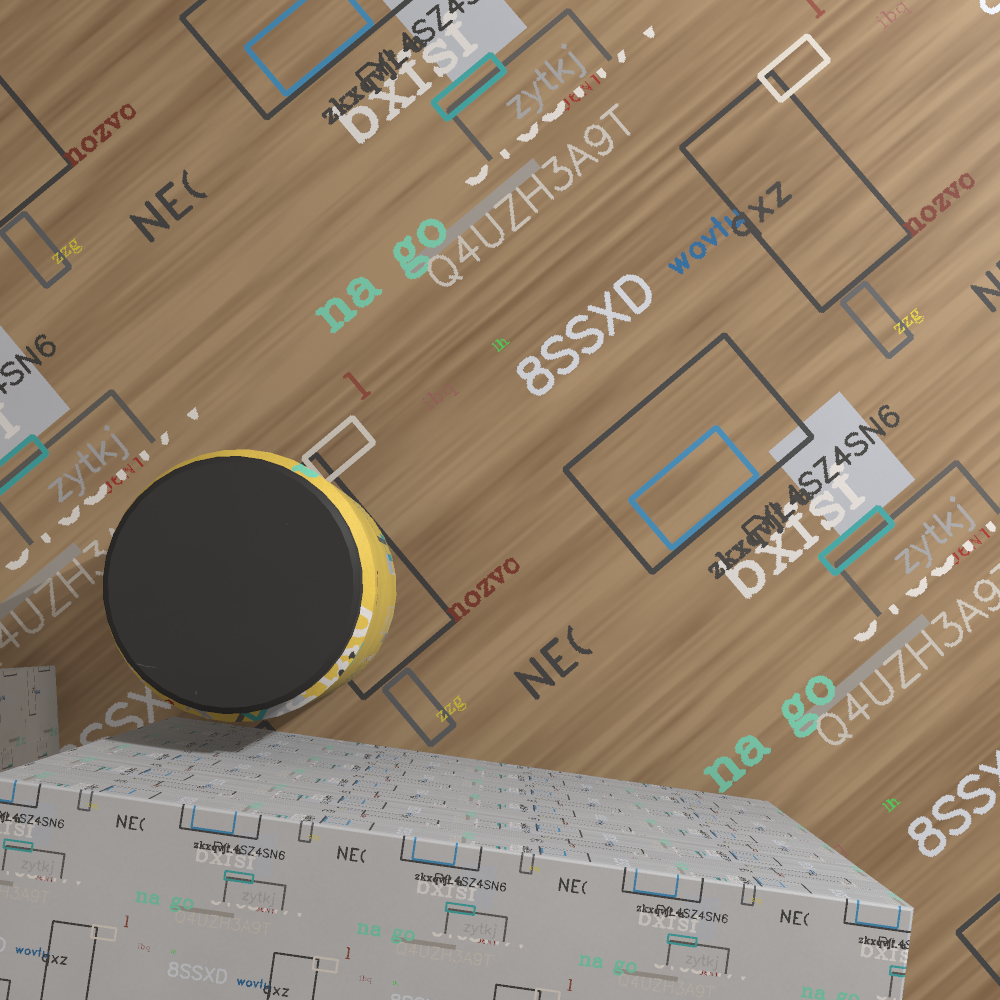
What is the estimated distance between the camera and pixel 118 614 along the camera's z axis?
623 mm

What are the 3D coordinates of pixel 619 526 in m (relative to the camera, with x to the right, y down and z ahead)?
(0.045, 0.010, 0.774)

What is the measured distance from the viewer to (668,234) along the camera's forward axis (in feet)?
2.558

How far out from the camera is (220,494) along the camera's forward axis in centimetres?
62.5

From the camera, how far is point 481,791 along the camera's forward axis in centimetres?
64.0

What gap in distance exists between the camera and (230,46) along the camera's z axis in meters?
0.784

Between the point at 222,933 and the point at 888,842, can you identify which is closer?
the point at 222,933

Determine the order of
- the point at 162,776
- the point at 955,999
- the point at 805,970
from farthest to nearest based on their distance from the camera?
the point at 955,999 > the point at 162,776 > the point at 805,970

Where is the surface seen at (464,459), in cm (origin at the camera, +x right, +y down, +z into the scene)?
(-1.3, -1.5, 77.5)

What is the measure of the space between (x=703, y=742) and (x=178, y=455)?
0.741ft

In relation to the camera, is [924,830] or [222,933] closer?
[222,933]

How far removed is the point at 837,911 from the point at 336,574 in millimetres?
200

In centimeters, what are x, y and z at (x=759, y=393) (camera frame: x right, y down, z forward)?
(9.8, -4.0, 77.6)

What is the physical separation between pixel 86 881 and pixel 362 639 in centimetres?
16.6

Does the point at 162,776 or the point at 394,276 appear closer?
the point at 162,776

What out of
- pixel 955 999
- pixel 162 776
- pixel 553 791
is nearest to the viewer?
pixel 162 776

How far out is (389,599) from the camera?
726mm

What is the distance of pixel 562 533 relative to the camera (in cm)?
77.4

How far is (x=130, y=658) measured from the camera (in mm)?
622

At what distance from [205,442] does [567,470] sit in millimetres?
138

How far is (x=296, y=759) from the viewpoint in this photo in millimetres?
660

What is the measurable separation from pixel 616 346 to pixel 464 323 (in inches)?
2.30

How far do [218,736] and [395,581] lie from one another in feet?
0.315
